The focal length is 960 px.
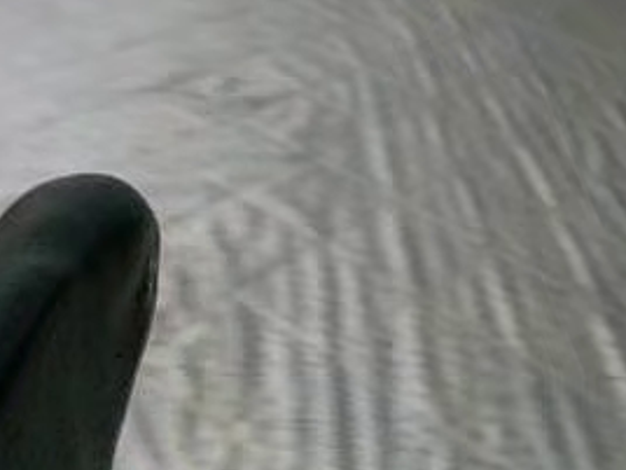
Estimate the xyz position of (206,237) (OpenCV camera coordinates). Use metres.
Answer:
(-0.081, 0.002, 0.754)

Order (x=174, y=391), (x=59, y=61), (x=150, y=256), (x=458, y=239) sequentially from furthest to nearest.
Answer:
(x=59, y=61), (x=458, y=239), (x=174, y=391), (x=150, y=256)

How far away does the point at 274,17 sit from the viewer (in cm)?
109.5

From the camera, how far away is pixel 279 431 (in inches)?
23.52

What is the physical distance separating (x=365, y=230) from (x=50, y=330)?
27.62 inches

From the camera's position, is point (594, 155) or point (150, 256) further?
point (594, 155)

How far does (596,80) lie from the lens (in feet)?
3.420

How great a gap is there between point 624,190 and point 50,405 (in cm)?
84.5

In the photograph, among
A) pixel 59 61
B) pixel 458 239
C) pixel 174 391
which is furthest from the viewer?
pixel 59 61

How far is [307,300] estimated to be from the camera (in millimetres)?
699

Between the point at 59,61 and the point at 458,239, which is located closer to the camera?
the point at 458,239

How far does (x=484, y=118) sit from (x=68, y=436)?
894mm

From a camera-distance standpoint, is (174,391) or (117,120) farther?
(117,120)

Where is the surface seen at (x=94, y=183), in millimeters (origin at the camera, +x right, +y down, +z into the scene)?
(-22, -5, 99)

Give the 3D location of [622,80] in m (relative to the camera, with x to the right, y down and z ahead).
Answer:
(0.350, -0.174, 1.049)

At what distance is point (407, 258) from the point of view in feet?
2.460

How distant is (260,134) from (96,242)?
79.9 centimetres

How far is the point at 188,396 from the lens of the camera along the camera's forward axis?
24.31 inches

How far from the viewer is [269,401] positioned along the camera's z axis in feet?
2.024

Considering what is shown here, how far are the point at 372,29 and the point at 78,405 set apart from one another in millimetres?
1047

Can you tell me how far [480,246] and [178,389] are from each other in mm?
279

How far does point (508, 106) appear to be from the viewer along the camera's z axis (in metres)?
0.974

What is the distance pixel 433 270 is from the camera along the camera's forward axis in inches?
29.20
